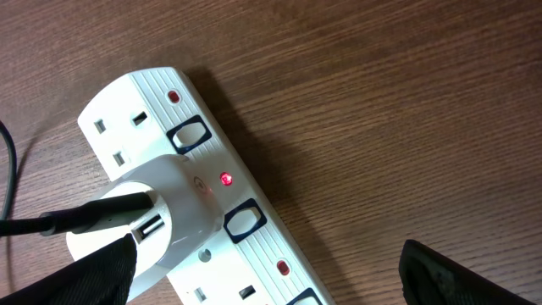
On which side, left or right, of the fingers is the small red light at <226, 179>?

left

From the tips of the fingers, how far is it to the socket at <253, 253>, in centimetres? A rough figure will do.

approximately 5 cm

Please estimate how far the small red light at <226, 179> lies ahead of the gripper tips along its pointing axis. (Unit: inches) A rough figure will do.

approximately 2 in

